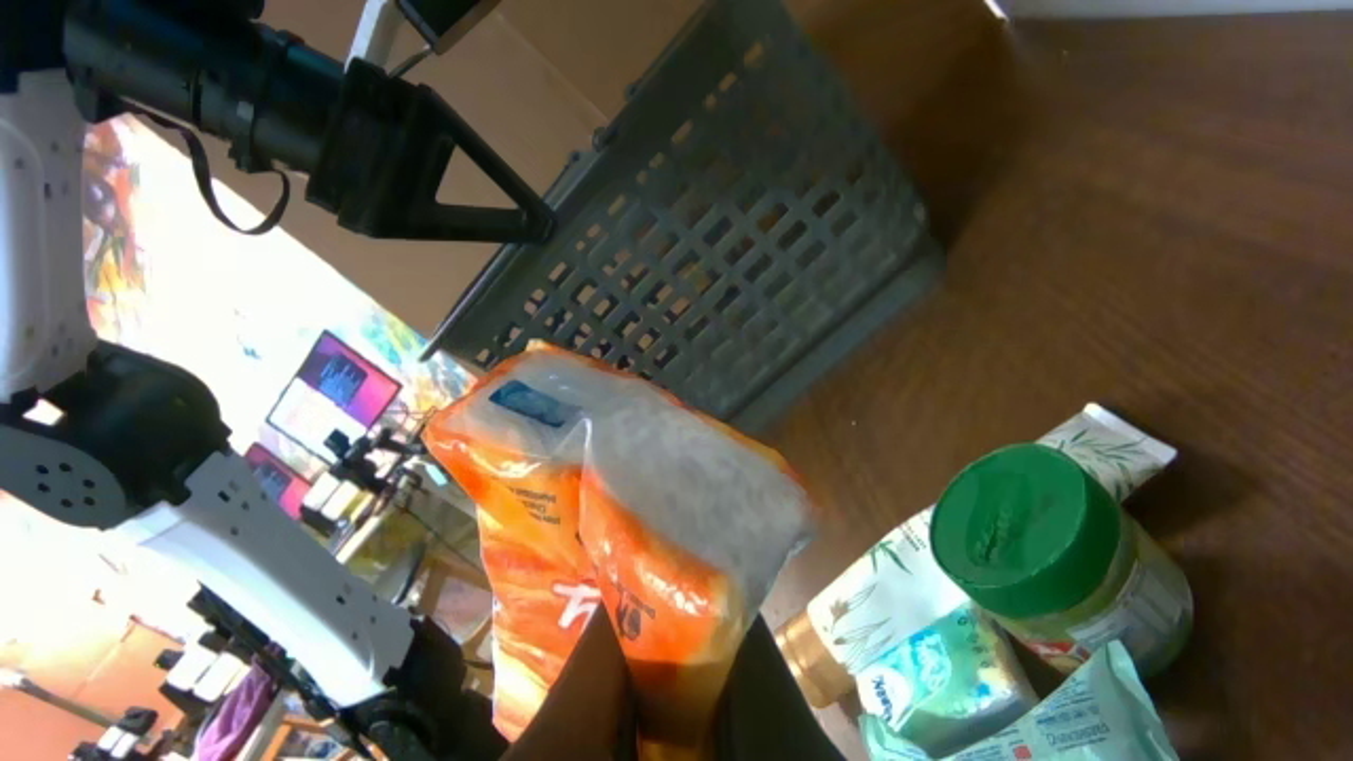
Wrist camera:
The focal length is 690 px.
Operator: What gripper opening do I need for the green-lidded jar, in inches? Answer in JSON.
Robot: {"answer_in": 2.3}
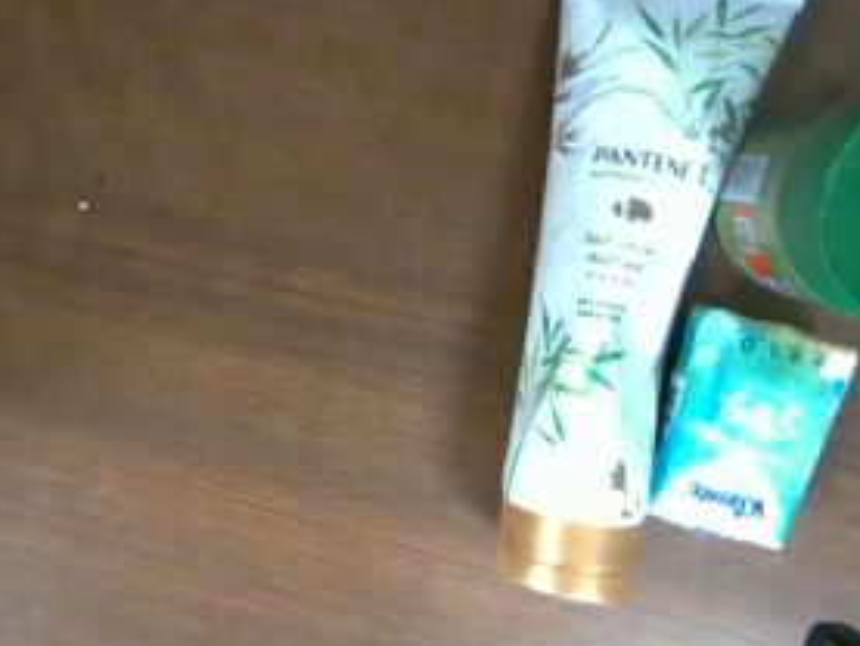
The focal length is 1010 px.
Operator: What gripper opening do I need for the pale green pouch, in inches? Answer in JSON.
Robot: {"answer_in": 2.0}
